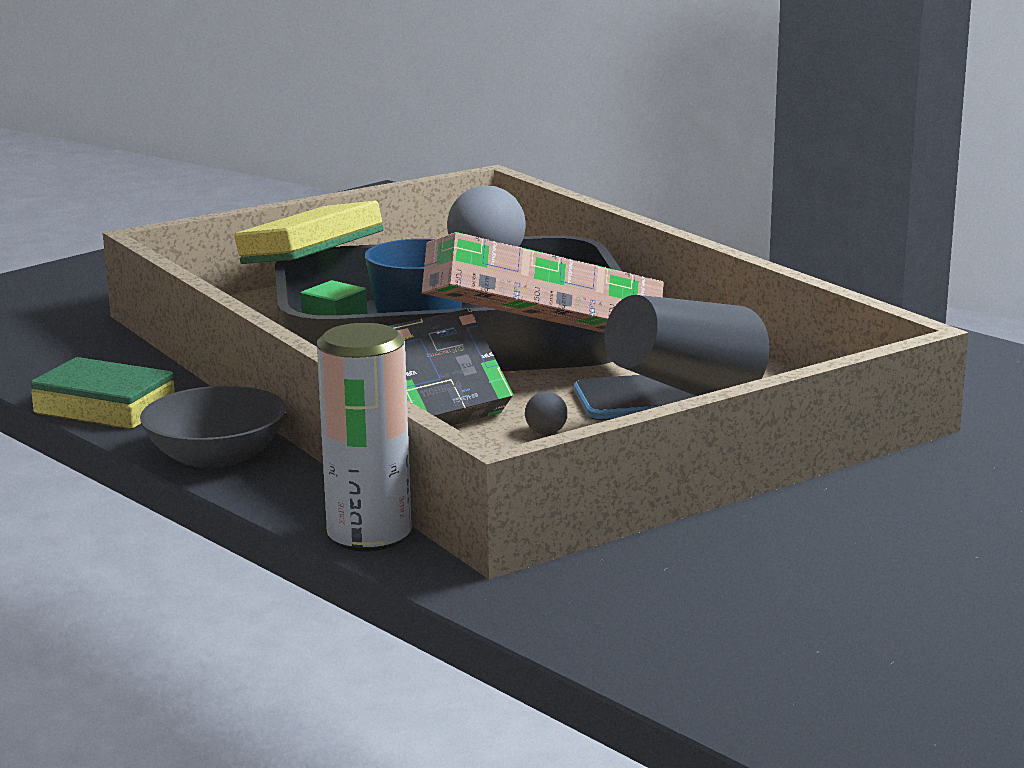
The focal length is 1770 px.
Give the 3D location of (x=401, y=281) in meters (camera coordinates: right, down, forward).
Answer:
(-0.086, -0.079, 1.374)

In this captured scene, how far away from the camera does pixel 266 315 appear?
4.974 ft

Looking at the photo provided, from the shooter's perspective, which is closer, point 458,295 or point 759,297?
point 458,295

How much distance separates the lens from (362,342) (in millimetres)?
1057

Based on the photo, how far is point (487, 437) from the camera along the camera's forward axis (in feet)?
4.126

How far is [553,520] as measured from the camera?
1074 millimetres

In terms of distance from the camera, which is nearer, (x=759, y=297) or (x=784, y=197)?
(x=759, y=297)

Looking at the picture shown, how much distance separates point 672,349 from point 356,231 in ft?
1.306

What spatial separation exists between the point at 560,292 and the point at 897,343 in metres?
0.248

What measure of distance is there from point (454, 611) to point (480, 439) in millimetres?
249

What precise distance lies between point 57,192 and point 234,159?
49.7cm

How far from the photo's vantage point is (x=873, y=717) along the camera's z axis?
0.911m

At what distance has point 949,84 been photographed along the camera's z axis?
2.730 meters

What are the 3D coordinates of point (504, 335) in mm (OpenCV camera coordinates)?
(-6, -37, 1371)

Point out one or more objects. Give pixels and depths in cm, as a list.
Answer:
- cup [687,342]: 121.7 cm
- bowl [212,421]: 126.8 cm

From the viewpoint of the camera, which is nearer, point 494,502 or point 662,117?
point 494,502

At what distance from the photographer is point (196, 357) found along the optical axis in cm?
138.0

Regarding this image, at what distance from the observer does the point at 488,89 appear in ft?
14.325
